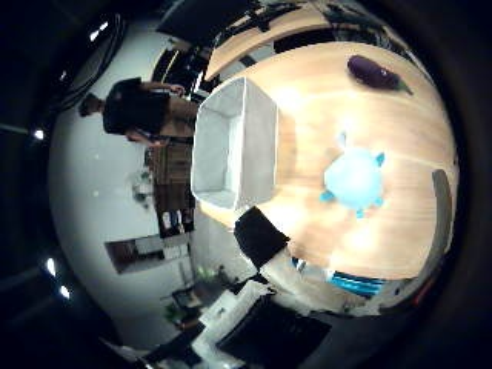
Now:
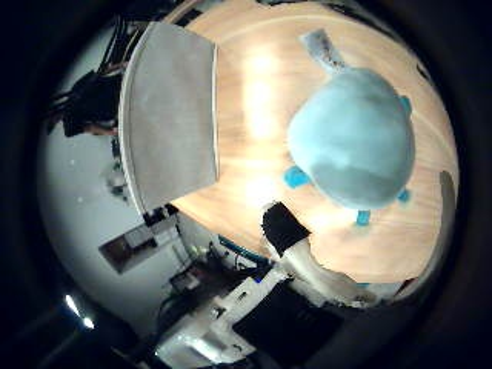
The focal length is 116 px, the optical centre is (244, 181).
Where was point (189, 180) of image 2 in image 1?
[261, 195]
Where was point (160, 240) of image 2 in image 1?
[169, 254]
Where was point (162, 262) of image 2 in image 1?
[166, 274]
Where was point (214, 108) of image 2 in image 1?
[276, 152]
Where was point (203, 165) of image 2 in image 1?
[268, 187]
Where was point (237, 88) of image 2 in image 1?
[293, 143]
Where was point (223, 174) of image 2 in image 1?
[277, 194]
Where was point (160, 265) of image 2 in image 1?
[164, 277]
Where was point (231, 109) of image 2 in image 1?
[288, 156]
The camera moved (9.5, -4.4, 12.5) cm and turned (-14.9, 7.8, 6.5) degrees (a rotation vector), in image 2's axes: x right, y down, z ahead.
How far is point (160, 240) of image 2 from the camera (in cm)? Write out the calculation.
Same point in image 1: (169, 254)
Lens distortion: too large to triangulate
Estimated depth ≈ 236.4 cm
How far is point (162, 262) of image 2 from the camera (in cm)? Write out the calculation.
Same point in image 1: (166, 274)
Lens distortion: too large to triangulate
Estimated depth ≈ 231.0 cm
